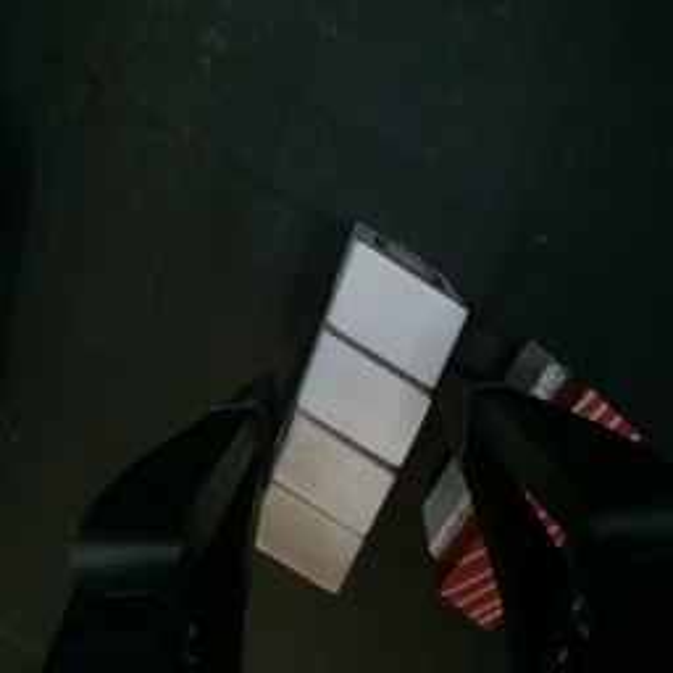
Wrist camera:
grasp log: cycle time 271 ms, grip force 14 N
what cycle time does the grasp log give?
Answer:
The cycle time is 271 ms.
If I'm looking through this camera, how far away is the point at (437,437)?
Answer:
0.175 m
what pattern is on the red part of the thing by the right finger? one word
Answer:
Stripes
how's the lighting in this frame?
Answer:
dim and dark overall
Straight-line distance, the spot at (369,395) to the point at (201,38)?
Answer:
0.109 m
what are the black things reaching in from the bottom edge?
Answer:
gripper fingers
